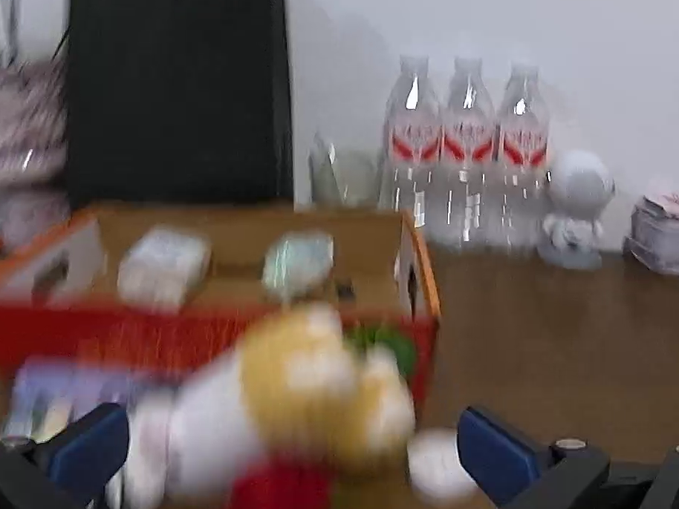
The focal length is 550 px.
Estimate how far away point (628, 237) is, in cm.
62.4
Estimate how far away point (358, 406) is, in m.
0.26
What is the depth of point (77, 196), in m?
0.60
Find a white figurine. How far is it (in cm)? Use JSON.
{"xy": [576, 205], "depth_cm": 56.4}
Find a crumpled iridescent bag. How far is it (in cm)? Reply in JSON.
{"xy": [297, 257], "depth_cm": 48.5}
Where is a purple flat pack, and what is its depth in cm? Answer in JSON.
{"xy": [70, 392], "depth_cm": 32.5}
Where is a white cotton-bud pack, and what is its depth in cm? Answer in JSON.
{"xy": [165, 264], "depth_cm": 48.2}
